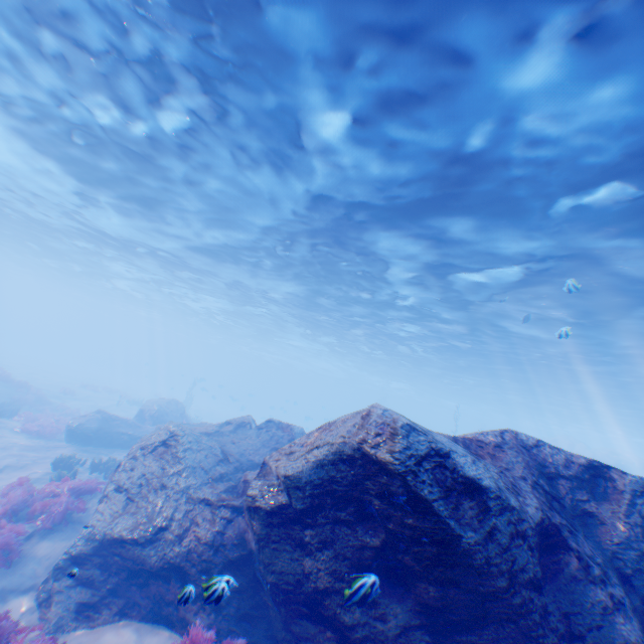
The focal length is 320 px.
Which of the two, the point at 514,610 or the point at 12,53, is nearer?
the point at 514,610

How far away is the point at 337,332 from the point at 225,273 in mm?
13238

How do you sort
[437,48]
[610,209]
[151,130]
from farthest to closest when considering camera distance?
[151,130] > [610,209] > [437,48]

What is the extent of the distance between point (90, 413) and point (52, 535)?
37.2ft

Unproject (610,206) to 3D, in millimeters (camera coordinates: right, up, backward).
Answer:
(8317, 3324, -9289)

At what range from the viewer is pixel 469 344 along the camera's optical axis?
82.0ft

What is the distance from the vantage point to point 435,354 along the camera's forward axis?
30.8 metres

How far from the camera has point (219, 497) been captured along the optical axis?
22.9 ft

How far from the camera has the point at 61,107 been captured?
11.7 metres

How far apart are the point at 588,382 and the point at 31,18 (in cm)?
3644

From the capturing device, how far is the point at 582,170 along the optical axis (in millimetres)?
8453

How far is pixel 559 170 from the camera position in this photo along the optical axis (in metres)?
8.62

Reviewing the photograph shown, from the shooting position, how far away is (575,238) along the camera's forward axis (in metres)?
10.9

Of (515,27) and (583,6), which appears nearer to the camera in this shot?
(583,6)

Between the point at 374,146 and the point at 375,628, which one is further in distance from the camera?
the point at 374,146

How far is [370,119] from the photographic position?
28.6ft

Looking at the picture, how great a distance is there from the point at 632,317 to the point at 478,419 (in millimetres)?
72171

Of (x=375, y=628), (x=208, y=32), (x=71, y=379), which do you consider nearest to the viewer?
(x=375, y=628)

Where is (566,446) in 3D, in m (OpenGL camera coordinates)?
(28.09, -14.30, -37.06)

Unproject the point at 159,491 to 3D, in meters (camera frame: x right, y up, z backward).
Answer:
(-3.80, -3.96, -7.53)

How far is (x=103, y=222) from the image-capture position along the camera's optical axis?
21.7m

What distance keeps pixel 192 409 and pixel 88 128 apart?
42842 millimetres

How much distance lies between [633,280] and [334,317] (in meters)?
19.3
